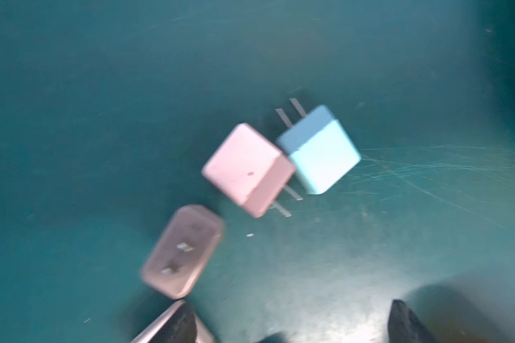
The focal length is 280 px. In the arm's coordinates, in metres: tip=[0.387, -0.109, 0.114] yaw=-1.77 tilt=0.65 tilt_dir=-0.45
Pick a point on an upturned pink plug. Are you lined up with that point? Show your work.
Upturned pink plug: at (182, 250)
Spot straight below the gripper: (266, 245)
Offset right in the picture ≈ -0.047 m
Offset up in the picture ≈ 0.007 m
Picture right, in the arm's axes = (cos(yaw), sin(yaw)) = (cos(-1.77), sin(-1.77)) = (-0.198, -0.980)
Picture up, in the arm's axes = (-sin(yaw), cos(yaw)) = (0.980, -0.198)
Move = offset right · picture right + offset up · picture up = -0.047 · (-0.198, -0.980) + 0.007 · (0.980, -0.198) = (0.016, 0.045) m
Target = tip + move = (0.387, -0.109) + (0.016, 0.045) = (0.403, -0.064) m
Length of the move = √(0.016² + 0.045²) = 0.048 m
Lined up (within 0.02 m)? 0.048 ≥ 0.02, so no
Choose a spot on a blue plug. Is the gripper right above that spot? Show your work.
Blue plug: at (319, 150)
Spot straight below the gripper: (266, 245)
Offset right in the picture ≈ 0.031 m
Offset up in the picture ≈ 0.058 m
Picture right, in the arm's axes = (cos(yaw), sin(yaw)) = (cos(-1.77), sin(-1.77)) = (-0.198, -0.980)
Picture up, in the arm's axes = (-sin(yaw), cos(yaw)) = (0.980, -0.198)
Move = offset right · picture right + offset up · picture up = 0.031 · (-0.198, -0.980) + 0.058 · (0.980, -0.198) = (0.051, -0.042) m
Target = tip + move = (0.387, -0.109) + (0.051, -0.042) = (0.438, -0.151) m
Length of the move = √(0.051² + (-0.042)²) = 0.066 m
Lined up (within 0.02 m)? 0.066 ≥ 0.02, so no
